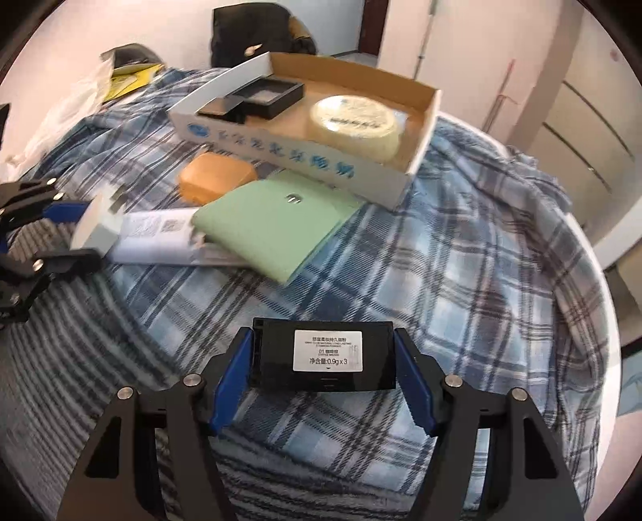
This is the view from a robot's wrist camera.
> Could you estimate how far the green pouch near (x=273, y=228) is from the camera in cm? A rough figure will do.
About 13 cm
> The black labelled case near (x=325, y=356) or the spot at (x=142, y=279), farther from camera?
The spot at (x=142, y=279)
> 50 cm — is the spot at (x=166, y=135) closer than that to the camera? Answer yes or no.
Yes
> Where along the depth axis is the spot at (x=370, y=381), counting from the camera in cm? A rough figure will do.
About 10 cm
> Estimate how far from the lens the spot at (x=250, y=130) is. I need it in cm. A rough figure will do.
About 16 cm
